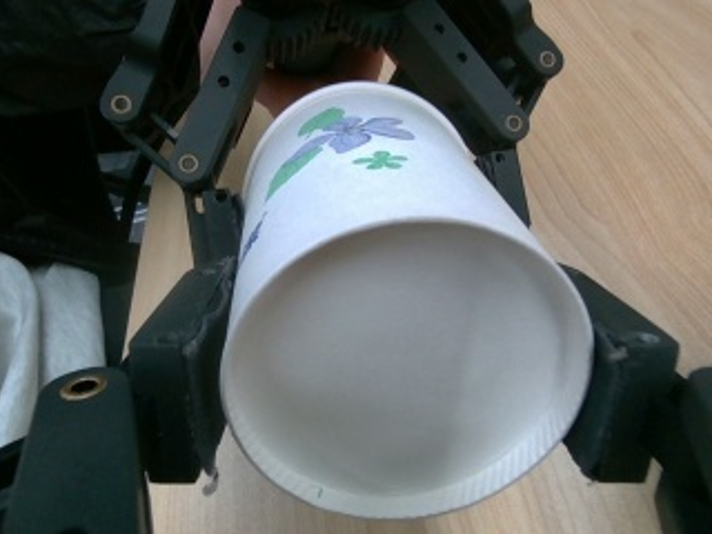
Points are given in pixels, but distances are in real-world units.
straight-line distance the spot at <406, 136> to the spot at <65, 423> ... 6.8 cm
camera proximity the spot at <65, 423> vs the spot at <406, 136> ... The spot at <65, 423>
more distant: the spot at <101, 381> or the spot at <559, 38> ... The spot at <559, 38>
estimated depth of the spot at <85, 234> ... 35.5 cm
